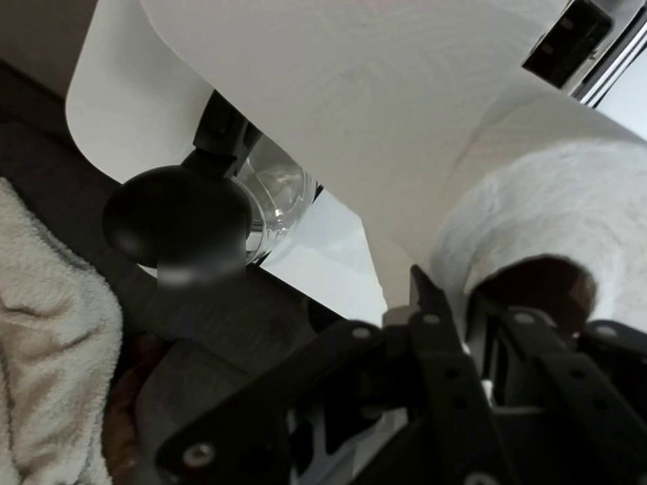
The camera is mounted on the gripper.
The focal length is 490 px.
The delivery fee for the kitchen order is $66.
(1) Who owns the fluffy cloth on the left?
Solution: I can't tell who owns it from this picture.
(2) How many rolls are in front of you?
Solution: There is one roll.
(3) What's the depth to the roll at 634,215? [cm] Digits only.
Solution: 13.3
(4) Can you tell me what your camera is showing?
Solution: My black gripper is next to a large white paper towel roll, with a clear glass container with a black top and handle on a white surface, and a fluffy pale cloth off to the left.
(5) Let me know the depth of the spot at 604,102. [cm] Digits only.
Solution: 54.7
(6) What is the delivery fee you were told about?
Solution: It's $66.
